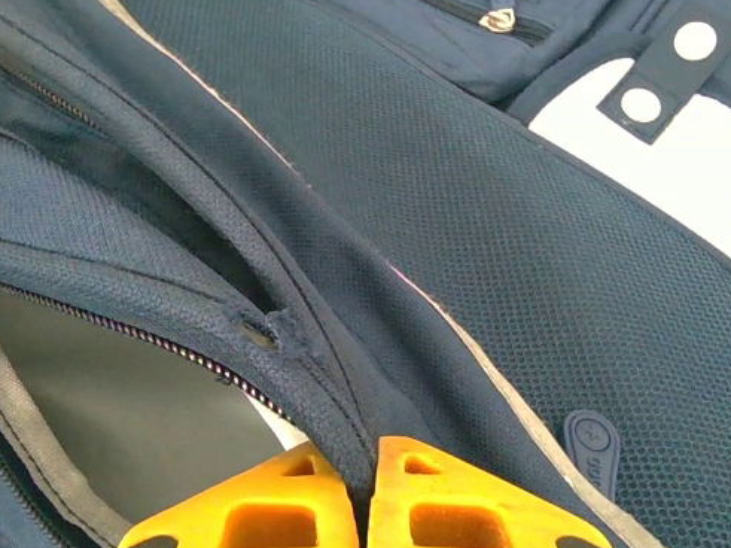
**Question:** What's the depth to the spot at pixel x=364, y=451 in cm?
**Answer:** 7.8

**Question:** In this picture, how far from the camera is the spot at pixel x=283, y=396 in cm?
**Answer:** 7.6

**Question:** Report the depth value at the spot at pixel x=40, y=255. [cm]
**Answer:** 8.3

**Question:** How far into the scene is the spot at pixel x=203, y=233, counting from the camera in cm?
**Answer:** 9.6

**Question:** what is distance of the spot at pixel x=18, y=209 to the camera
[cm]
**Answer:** 8.9

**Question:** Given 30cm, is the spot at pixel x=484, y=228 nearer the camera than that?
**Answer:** Yes.

